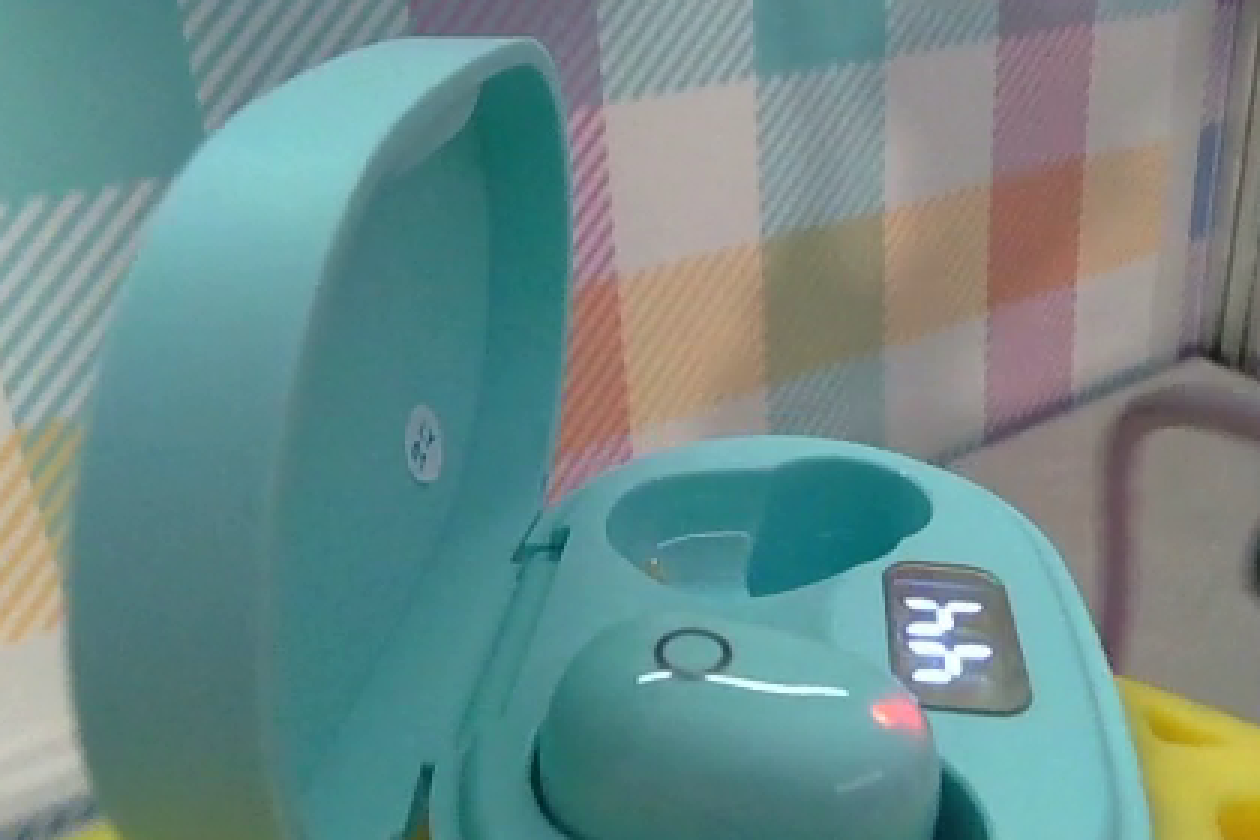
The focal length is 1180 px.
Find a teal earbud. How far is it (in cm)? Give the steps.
Location: (745, 763)
Endpoints: (559, 685), (931, 836)
Apparent size = sqrt((931 - 559)^2 + (836 - 685)^2) = 401 px
True size: about 2.1 cm
Depth = focal length * true size / apparent size = 1180 * 2.1 / 401 = 6.2 cm
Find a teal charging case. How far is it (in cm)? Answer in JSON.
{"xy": [745, 538], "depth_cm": 9.7}
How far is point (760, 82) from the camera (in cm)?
61.0
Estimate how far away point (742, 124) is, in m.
0.611
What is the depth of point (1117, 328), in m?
0.861
